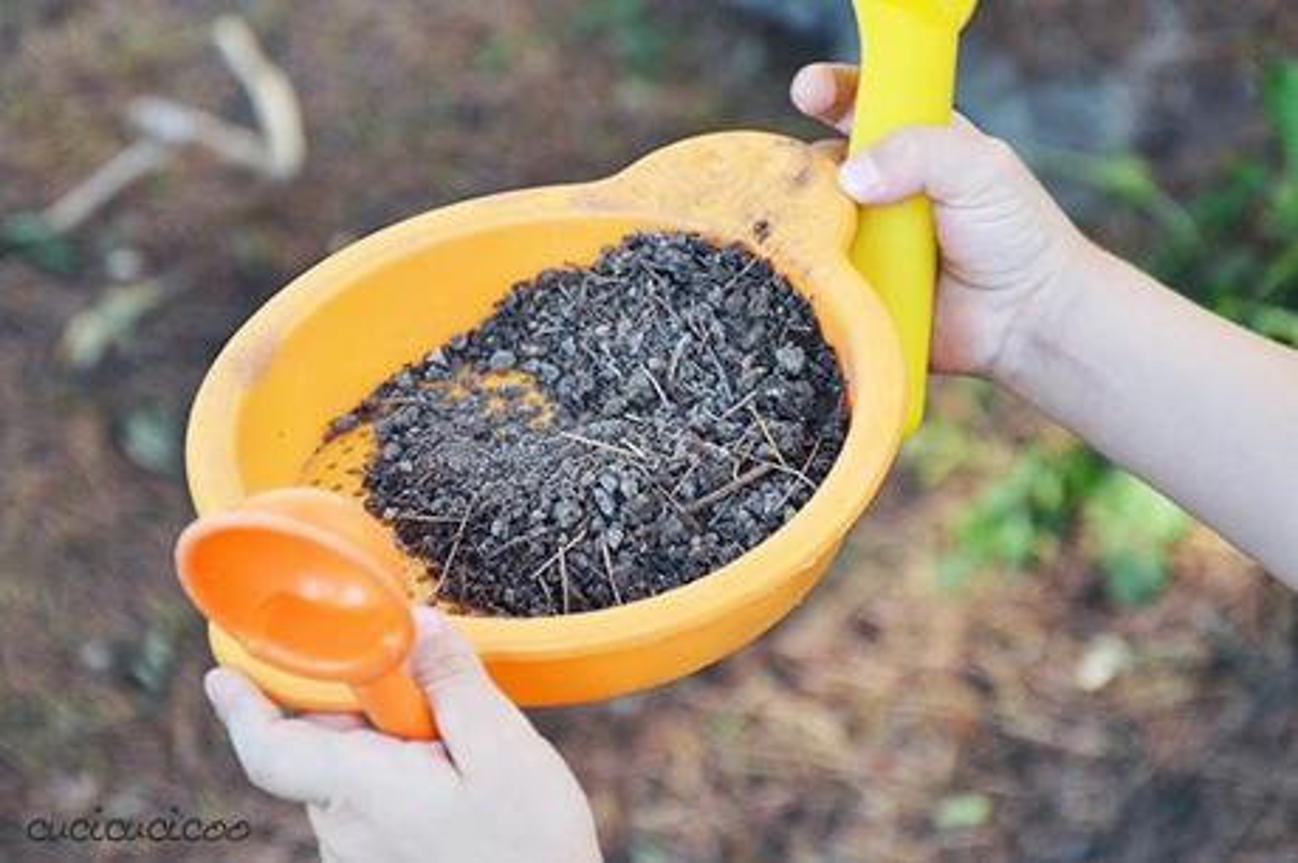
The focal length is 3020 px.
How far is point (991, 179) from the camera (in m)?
0.847
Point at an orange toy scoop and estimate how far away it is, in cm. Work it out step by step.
Position in the image: (311, 596)
Edges: (207, 517), (433, 726)
Span in pixels = sqrt((433 - 207)^2 + (726 - 517)^2) = 308 px
True span ≈ 7.0 cm
Depth = focal length * true span / span in pixels = 3020 * 7.0 / 308 = 68.6 cm
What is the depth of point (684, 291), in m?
0.817
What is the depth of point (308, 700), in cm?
73.0
